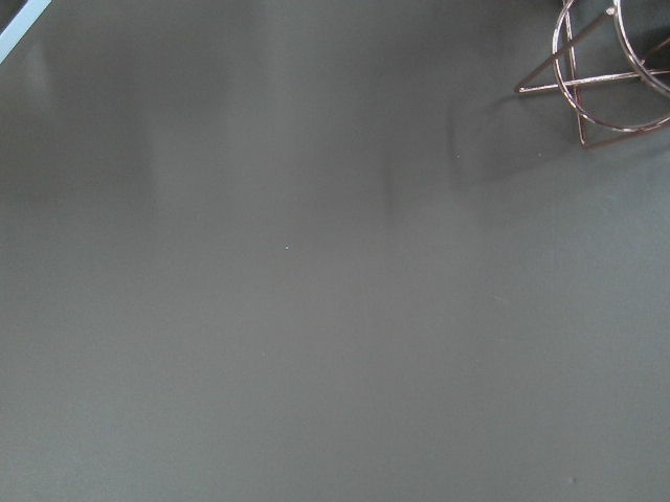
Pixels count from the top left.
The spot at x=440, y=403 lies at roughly thirty-four centimetres from the camera.
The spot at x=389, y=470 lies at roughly thirty-four centimetres from the camera.
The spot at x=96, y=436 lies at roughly thirty-three centimetres from the camera.
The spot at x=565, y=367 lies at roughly thirty-four centimetres from the camera.
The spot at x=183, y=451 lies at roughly thirty-three centimetres from the camera.
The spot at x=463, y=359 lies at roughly thirty-four centimetres from the camera.
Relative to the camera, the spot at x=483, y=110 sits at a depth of thirty-three centimetres.
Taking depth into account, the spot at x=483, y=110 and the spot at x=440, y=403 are twenty centimetres apart.
